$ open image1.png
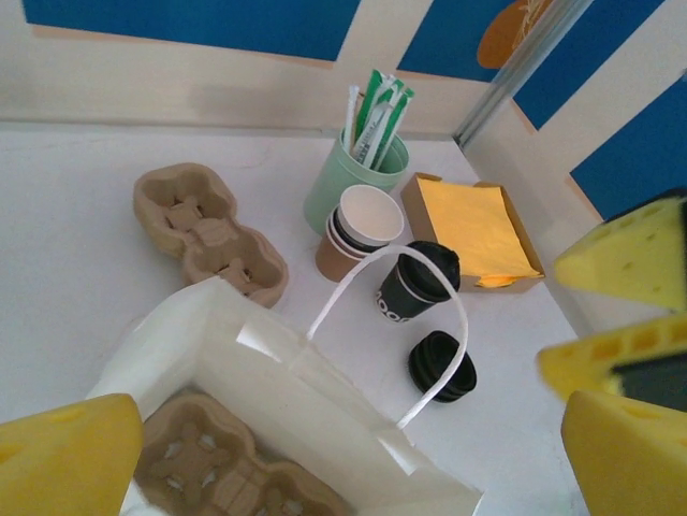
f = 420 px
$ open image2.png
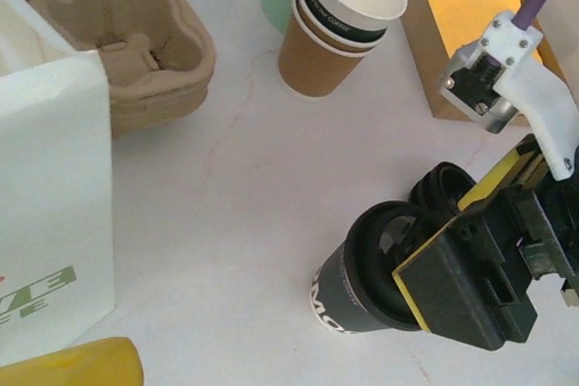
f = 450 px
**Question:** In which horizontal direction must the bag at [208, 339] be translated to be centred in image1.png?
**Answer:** right

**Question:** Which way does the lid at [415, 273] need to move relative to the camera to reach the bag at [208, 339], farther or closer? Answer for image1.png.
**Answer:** closer

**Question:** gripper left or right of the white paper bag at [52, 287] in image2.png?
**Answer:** right

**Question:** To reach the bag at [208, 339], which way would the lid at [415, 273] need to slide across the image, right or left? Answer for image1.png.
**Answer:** left

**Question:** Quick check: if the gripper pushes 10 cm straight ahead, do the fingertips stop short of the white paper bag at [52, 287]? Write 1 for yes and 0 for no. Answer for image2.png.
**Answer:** 0

